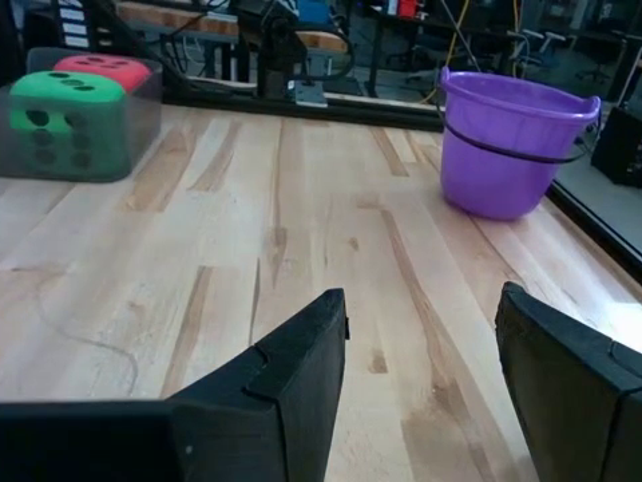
tool tip to the green die located at x=66, y=118 along axis = 29.9 cm
the green die located at x=66, y=118 horizontal offset from tool tip = 29.5 cm left
